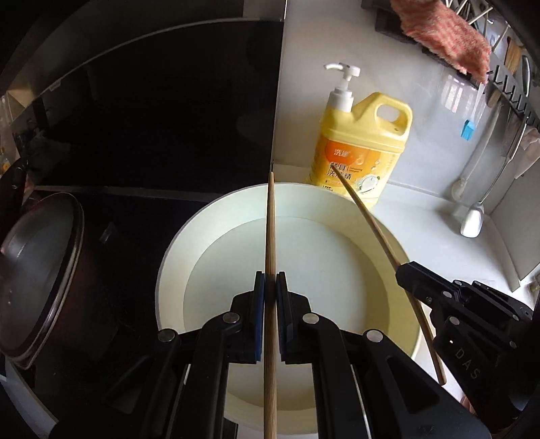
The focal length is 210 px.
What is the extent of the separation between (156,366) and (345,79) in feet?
1.017

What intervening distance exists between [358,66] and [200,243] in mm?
359

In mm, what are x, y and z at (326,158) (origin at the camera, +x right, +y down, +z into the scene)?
(81, -97, 279)

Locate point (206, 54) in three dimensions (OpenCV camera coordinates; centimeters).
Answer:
(-7.9, -21.0, 18.0)

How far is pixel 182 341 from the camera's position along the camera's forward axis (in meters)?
0.066

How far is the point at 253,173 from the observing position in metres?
0.319

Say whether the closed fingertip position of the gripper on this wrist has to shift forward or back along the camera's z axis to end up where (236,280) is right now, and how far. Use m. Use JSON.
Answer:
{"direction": "forward", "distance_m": 0.112}

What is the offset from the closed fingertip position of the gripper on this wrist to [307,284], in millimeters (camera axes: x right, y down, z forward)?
(46, 37, 116)

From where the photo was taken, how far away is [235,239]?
0.917ft

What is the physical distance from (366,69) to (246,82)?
0.200 m

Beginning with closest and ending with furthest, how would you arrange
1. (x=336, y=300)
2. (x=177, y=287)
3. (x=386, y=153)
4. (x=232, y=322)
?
(x=232, y=322) < (x=177, y=287) < (x=336, y=300) < (x=386, y=153)

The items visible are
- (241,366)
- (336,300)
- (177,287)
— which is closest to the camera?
(241,366)

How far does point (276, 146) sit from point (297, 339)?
0.355m

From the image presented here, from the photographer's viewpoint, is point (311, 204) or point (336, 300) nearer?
point (336, 300)

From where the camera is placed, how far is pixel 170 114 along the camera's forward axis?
0.804 feet

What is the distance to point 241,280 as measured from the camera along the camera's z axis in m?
0.243

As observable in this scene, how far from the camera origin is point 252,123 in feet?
0.838

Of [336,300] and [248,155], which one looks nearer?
[336,300]

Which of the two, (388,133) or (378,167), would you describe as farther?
(378,167)

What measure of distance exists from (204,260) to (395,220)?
36.4cm

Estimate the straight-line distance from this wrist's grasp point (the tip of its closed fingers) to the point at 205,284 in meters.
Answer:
0.135

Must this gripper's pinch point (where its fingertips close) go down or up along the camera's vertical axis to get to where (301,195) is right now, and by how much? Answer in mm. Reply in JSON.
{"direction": "up", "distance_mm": 78}

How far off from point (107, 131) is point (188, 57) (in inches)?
8.25

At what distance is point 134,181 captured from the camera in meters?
0.345

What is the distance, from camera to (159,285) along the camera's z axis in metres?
0.169

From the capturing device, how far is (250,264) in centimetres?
25.8

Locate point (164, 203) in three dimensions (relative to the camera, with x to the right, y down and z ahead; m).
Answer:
(-0.196, -0.043, 0.349)
